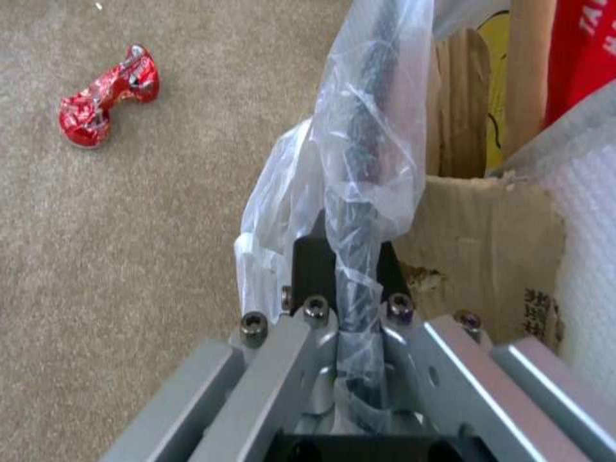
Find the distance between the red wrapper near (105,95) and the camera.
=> 381 mm
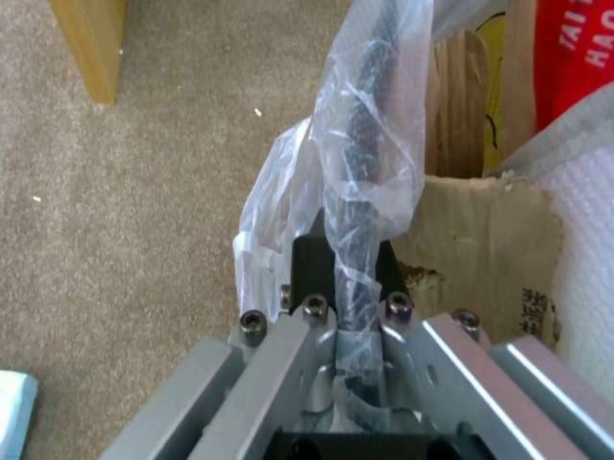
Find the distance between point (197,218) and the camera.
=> 368 mm
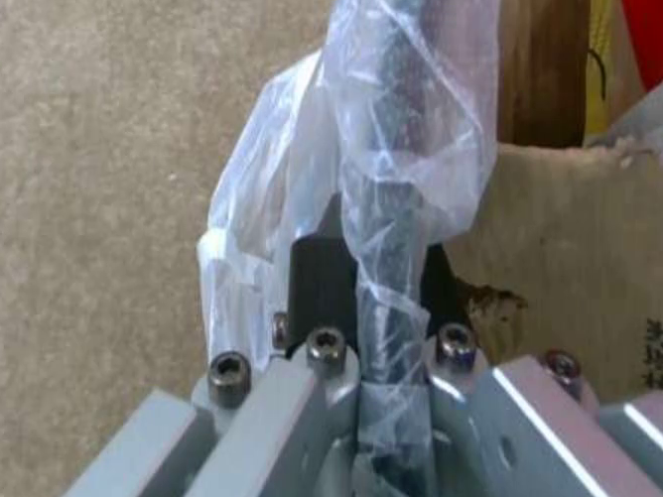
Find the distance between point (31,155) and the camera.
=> 361 mm
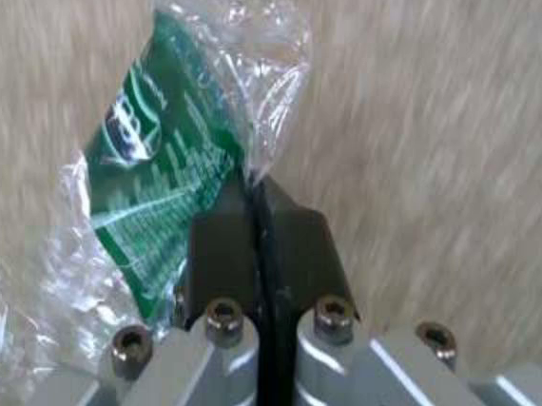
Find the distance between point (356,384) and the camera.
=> 90 mm
